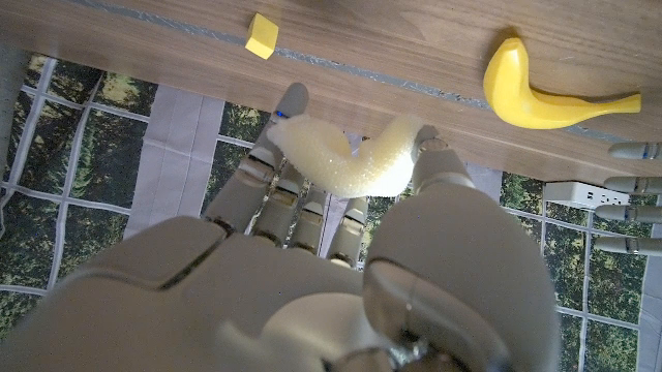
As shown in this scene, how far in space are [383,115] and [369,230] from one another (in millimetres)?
251

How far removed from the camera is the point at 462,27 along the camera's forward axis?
19.4 cm

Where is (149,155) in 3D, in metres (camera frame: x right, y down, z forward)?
(-0.424, -0.082, 0.524)

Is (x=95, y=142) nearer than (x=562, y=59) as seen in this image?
No

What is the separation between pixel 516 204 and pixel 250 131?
2.260 feet

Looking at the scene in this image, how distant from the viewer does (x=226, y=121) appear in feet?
1.777

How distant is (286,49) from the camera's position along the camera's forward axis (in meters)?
0.281

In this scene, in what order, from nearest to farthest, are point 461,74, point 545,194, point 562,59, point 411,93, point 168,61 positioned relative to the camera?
point 562,59 < point 461,74 < point 411,93 < point 168,61 < point 545,194

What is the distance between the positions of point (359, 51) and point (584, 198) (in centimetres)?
62.9

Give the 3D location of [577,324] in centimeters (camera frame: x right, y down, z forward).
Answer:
(61.1, 30.5, 57.9)

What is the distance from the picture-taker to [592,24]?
16.8 cm

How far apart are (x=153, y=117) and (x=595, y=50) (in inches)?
28.15

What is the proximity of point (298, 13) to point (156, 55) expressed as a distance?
0.308 meters

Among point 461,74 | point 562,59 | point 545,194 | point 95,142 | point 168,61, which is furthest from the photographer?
point 545,194

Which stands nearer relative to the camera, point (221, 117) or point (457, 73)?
point (457, 73)

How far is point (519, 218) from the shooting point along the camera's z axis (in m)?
0.590

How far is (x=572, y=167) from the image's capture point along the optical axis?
454mm

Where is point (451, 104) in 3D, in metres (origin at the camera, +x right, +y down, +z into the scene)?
(0.164, -0.116, 0.323)

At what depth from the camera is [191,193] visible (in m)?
0.535

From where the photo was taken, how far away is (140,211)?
1.720 ft

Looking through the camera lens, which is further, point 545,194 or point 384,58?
point 545,194

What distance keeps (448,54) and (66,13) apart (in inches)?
19.71

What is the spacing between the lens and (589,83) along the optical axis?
224mm
